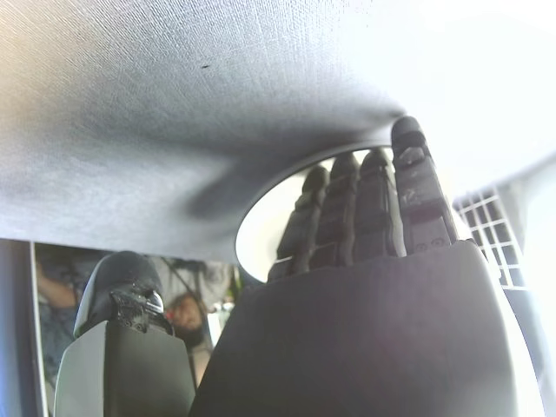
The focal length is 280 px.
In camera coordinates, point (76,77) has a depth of 9.5 centimetres.
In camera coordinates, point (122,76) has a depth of 10.0 centimetres.
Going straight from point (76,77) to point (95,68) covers 0.8 centimetres.
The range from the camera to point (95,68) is 9.4 centimetres.
